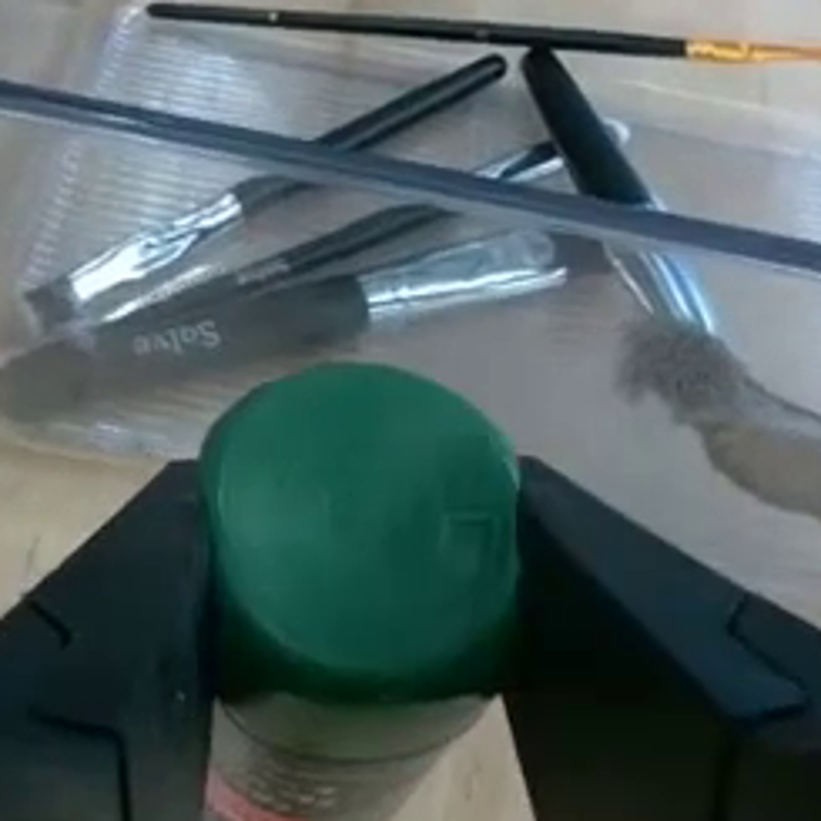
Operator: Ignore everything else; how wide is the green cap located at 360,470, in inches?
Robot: Side to side, the width of the green cap located at 360,470 is about 1.0 inches.
